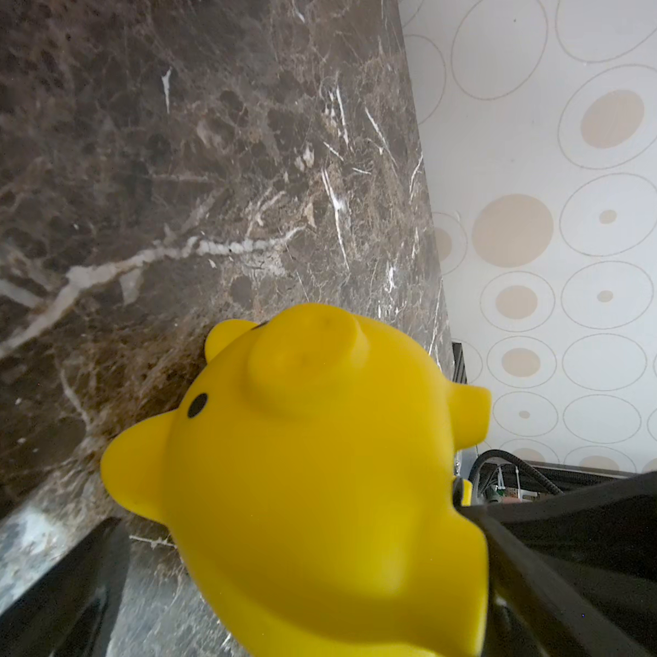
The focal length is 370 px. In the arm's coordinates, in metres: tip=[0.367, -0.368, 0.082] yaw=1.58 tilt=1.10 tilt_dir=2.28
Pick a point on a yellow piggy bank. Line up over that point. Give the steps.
Yellow piggy bank: pixel (293, 473)
Spot straight below the gripper: (298, 536)
Gap right in the picture ~ -0.013 m
Gap up in the picture ~ 0.018 m
Picture right, in the arm's axes = (cos(yaw), sin(yaw)) = (cos(1.58), sin(1.58)) = (-0.009, 1.000)
Picture up, in the arm's axes = (-sin(yaw), cos(yaw)) = (-1.000, -0.009)
Move = gap right * picture right + gap up * picture up = -0.013 * (-0.009, 1.000) + 0.018 * (-1.000, -0.009) = (-0.018, -0.013) m
New position = tip + move = (0.367, -0.368) + (-0.018, -0.013) = (0.349, -0.381) m
Length of the move = sqrt((-0.018)**2 + (-0.013)**2) = 0.022 m
Lined up before the move (within 0.02 m)? 0.022 >= 0.02, so no
